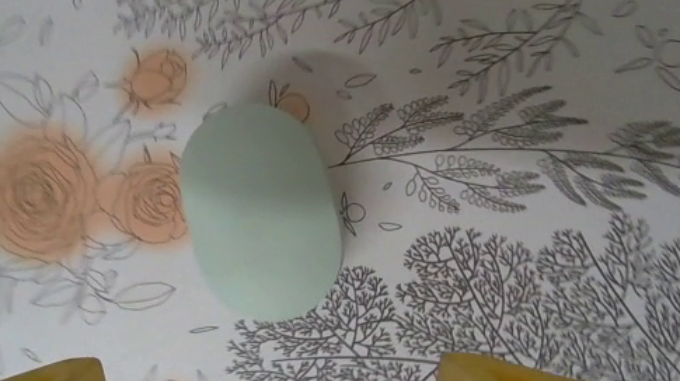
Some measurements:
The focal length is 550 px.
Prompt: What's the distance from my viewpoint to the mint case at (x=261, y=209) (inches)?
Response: around 5.7 in

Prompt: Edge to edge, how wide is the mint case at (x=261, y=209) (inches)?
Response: around 1.6 in

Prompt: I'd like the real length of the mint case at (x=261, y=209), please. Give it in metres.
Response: around 0.058 m

